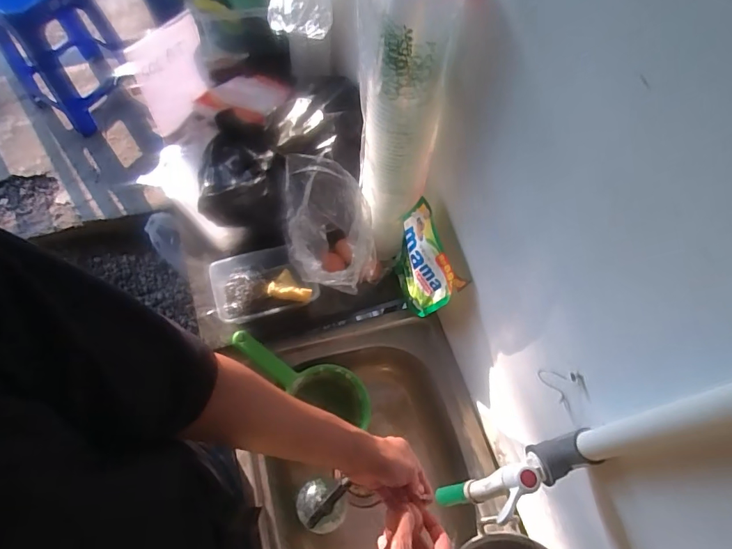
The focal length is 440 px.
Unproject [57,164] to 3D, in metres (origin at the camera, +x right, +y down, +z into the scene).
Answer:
(-1.162, -0.413, 1.633)

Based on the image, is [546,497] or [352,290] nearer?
[546,497]

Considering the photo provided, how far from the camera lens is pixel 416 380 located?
0.864 meters

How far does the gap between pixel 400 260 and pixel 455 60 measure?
14.66 inches

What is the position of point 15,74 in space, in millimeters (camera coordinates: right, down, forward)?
(-1405, -803, 1733)

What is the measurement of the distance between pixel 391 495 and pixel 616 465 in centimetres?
29.5

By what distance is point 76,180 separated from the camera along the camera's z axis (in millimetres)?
1620

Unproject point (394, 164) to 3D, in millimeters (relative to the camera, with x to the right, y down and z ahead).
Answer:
(39, -153, 622)

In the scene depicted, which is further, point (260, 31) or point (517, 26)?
point (260, 31)

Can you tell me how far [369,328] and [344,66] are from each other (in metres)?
0.703

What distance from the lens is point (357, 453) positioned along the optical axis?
1.738 feet

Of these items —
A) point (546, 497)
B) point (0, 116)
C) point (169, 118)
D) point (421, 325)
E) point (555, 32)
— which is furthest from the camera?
point (0, 116)

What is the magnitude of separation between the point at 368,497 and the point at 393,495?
249mm

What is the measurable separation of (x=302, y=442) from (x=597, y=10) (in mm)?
559

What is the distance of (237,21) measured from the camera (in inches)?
39.20

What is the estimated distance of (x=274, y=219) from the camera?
79.5 centimetres

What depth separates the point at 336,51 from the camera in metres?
1.078

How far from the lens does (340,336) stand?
32.25 inches

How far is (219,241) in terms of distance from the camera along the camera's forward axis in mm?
817

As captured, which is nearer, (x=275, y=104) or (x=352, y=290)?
(x=352, y=290)

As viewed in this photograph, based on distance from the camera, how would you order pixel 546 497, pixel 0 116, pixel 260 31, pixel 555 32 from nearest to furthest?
pixel 555 32 → pixel 546 497 → pixel 260 31 → pixel 0 116

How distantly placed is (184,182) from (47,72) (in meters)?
1.302

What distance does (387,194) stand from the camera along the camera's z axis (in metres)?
0.676
